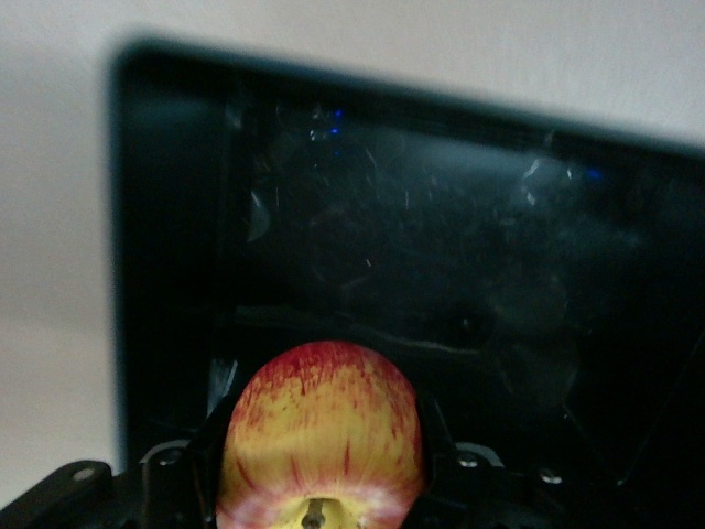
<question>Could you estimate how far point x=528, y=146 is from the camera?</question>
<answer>Around 22 cm</answer>
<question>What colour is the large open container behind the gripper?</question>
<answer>Black</answer>
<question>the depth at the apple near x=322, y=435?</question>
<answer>Around 12 cm</answer>
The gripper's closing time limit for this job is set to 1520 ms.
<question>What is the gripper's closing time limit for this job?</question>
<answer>The gripper's closing time limit is 1520 ms.</answer>
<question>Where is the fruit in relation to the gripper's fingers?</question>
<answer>Between the gripper's fingers</answer>
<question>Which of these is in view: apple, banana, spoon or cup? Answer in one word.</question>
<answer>Apple</answer>
